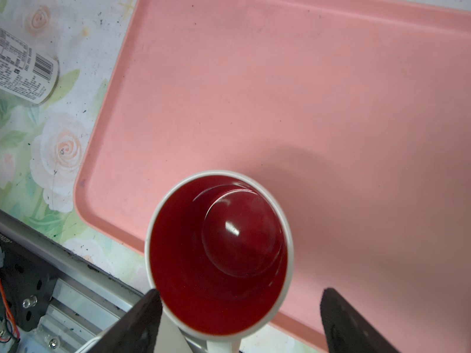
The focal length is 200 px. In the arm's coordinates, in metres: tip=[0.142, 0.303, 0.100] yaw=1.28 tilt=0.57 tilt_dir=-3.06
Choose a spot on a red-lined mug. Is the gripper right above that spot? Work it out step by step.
Red-lined mug: at (230, 244)
Going straight down, the gripper lands at: (258, 255)
Gap right in the image ~ -0.024 m
Gap up in the image ~ 0.008 m
Image right, in the arm's axes = (cos(yaw), sin(yaw)) = (cos(1.28), sin(1.28)) = (0.287, 0.958)
Image up, in the arm's axes = (-sin(yaw), cos(yaw)) = (-0.958, 0.287)
Move = gap right * image right + gap up * image up = -0.024 * (0.287, 0.958) + 0.008 * (-0.958, 0.287) = (-0.015, -0.021) m
New position = tip + move = (0.142, 0.303) + (-0.015, -0.021) = (0.127, 0.282) m
Distance to move = sqrt((-0.015)**2 + (-0.021)**2) = 0.026 m
Lined up (within 0.02 m)? 0.026 >= 0.02, so no
